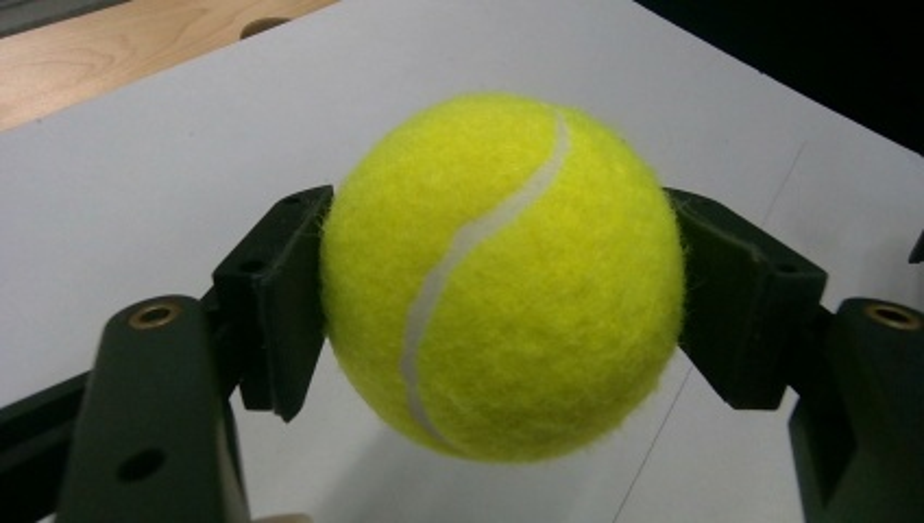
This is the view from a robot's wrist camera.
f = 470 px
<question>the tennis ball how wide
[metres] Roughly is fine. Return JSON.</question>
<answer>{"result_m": 0.07}</answer>
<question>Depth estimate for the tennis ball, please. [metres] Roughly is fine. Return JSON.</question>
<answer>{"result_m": 0.07}</answer>
